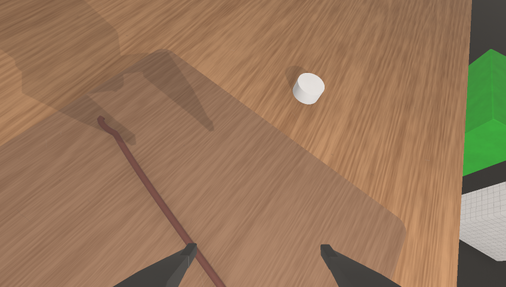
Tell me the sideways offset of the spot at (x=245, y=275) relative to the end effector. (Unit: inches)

0.5 in to the left.

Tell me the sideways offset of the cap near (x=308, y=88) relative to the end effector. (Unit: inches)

2.8 in to the right.

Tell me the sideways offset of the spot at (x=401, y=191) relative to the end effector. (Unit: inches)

7.5 in to the right.

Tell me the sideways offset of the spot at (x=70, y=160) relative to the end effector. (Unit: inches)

7.8 in to the left.

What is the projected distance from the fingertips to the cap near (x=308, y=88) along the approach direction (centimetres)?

It's 19.3 cm.

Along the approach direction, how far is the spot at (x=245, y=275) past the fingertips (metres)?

I'd say 0.088 m.

